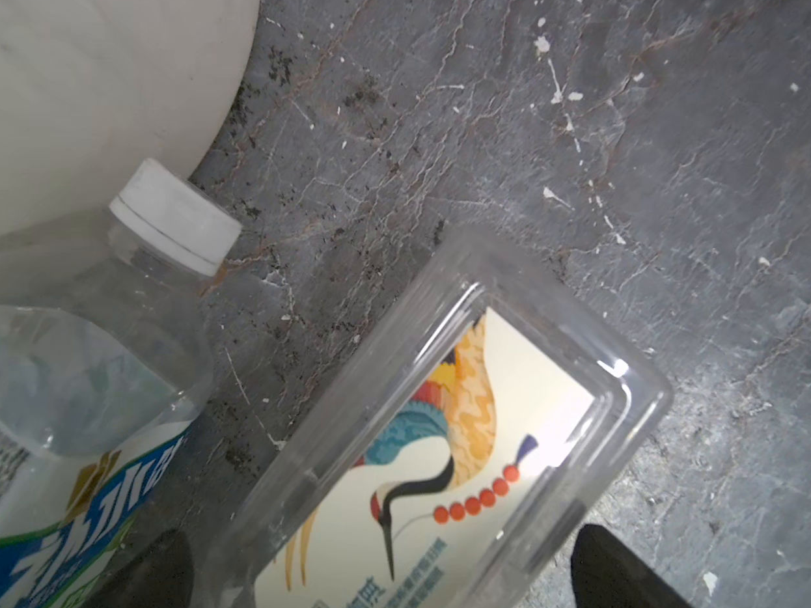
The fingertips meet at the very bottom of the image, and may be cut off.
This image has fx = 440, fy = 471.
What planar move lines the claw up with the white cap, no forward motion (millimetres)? Left by 51 millimetres, up by 58 millimetres.
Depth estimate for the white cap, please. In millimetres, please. 109 millimetres.
